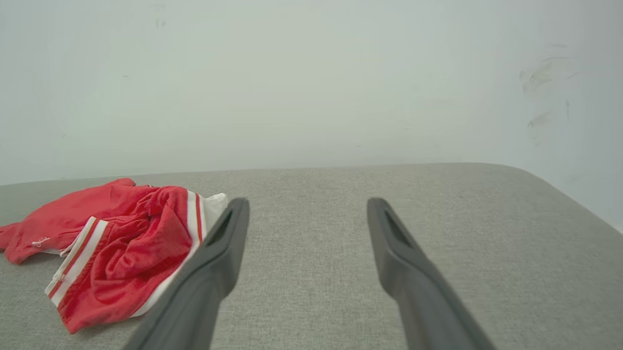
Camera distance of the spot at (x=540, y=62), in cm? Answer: roughly 58.0 cm
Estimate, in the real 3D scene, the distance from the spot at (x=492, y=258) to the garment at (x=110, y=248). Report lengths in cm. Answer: roughly 34.8 cm
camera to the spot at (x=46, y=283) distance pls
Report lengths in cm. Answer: roughly 27.6 cm
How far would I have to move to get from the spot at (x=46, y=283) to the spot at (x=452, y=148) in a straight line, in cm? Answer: roughly 69.0 cm
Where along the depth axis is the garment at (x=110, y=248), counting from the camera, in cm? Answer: roughly 24.9 cm
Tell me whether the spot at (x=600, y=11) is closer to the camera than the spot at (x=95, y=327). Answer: nope
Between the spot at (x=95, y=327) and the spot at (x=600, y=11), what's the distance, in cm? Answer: roughly 88.0 cm
